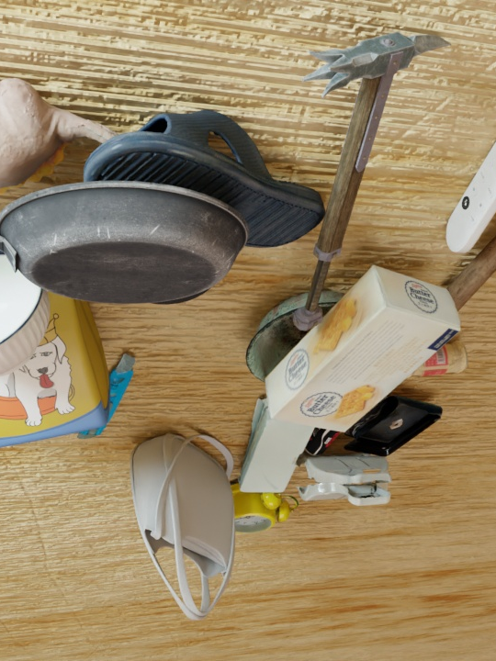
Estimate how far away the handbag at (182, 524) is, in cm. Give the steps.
Opposite edges: (182, 435), (188, 618)
Actual size ≈ 23.0 cm
Size in the image = √((188 - 182)² + (618 - 435)²) = 183 px
Focal length ≈ 840 px
Depth = focal length · actual size / size in the image = 840 · 23.0 / 183 = 105.6 cm
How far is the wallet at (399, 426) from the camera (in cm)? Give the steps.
Opposite edges: (345, 448), (441, 409)
Actual size ≈ 13.8 cm
Size in the image = √((441 - 345)² + (448 - 409)²) = 104 px
Depth = focal length · actual size / size in the image = 840 · 13.8 / 104 = 111.5 cm
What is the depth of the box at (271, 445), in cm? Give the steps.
Opposite edges: (265, 399), (244, 491)
Actual size ≈ 12.5 cm
Size in the image = √((265 - 244)² + (491 - 399)²) = 94 px
Depth = focal length · actual size / size in the image = 840 · 12.5 / 94 = 111.7 cm
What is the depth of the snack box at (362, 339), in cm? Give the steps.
Opposite edges: (430, 283), (293, 424)
Actual size ≈ 20.7 cm
Size in the image = √((430 - 293)² + (424 - 283)²) = 197 px
Depth = focal length · actual size / size in the image = 840 · 20.7 / 197 = 88.3 cm
